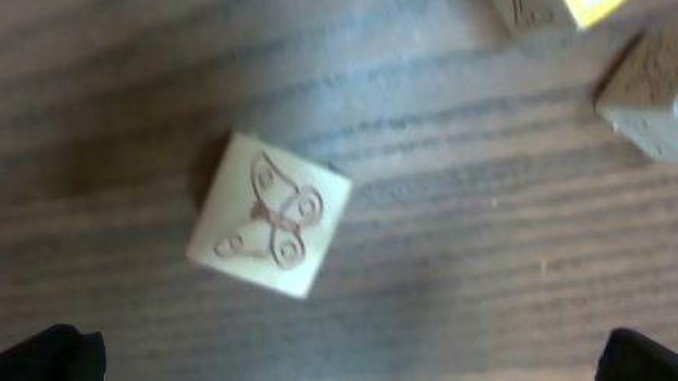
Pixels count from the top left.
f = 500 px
Question: Which is nearer to the camera, would you say: pixel (36,349) or the tan block at (271,214)? Format: JSON
Answer: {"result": "pixel (36,349)"}

Question: what depth is pixel (262,93) at
In inches, please. Format: JSON
Answer: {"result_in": 5.4}

Question: Estimate the camera's range to pixel (638,259). In inches, please. Format: JSON
Answer: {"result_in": 6.5}

Question: At what distance from the camera does pixel (328,146) appear? In inches, please. Format: JSON
Answer: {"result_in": 5.6}

Question: How far away does pixel (460,171) sit from the point where this was shot? In inches, please. Format: JSON
Answer: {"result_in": 5.9}

Question: Is the gap between the camera and pixel (547,17) smaller than 8.4 in? Format: JSON
Answer: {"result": true}

Question: How far does the camera sit from pixel (164,205)? In inches, please. Format: JSON
Answer: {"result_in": 5.4}

